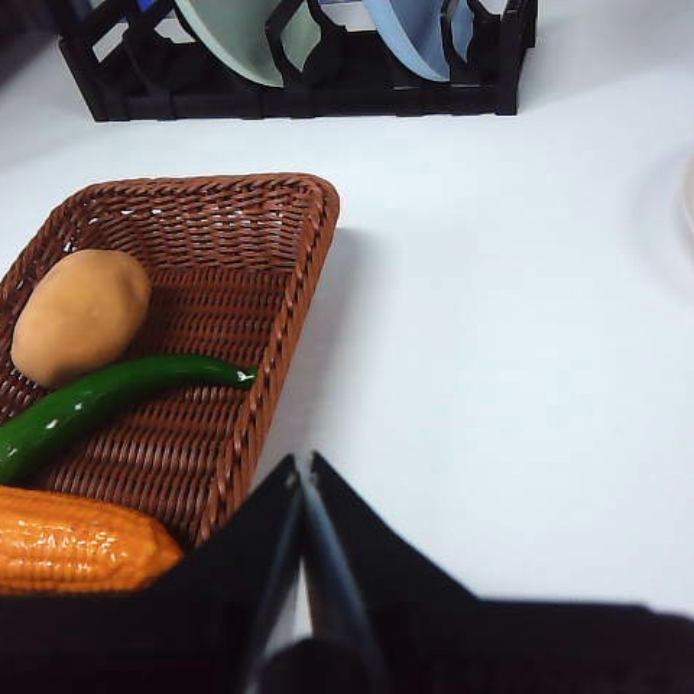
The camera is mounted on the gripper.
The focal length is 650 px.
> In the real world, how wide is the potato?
5.7 cm
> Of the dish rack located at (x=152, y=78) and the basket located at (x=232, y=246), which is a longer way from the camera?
The dish rack is further.
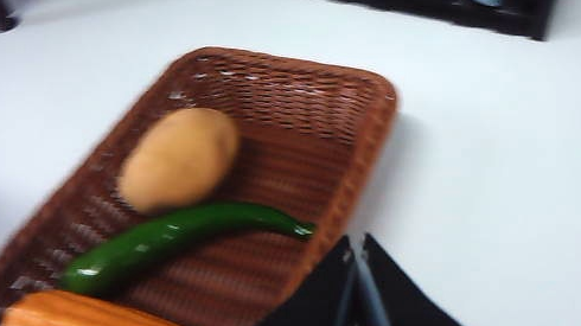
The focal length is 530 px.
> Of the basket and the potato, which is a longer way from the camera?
The basket is further.
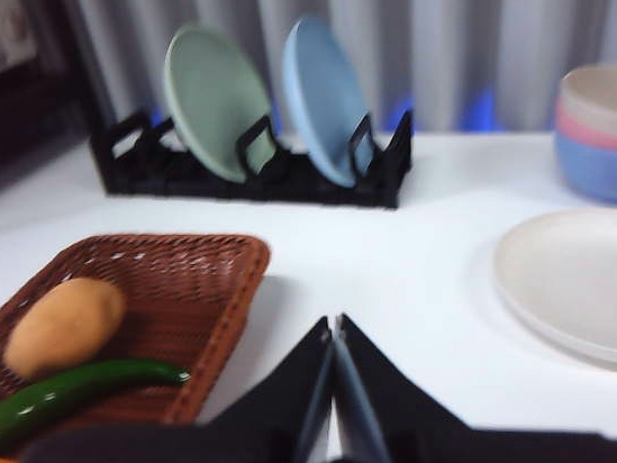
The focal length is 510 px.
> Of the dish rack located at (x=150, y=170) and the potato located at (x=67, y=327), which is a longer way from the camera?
The dish rack is further.
